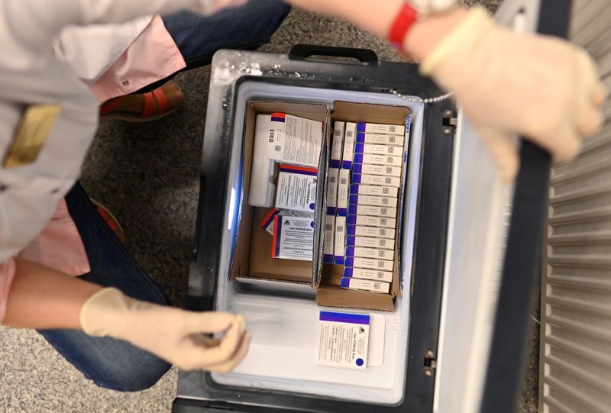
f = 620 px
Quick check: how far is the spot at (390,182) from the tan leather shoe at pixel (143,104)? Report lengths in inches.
roughly 19.0 inches
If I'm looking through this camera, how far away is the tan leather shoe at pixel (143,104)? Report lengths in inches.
Around 44.6 inches.
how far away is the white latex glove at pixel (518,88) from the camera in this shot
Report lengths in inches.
Maybe 21.4 inches.
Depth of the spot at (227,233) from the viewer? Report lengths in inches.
35.5 inches, roughly.
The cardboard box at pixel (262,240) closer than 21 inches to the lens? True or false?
false
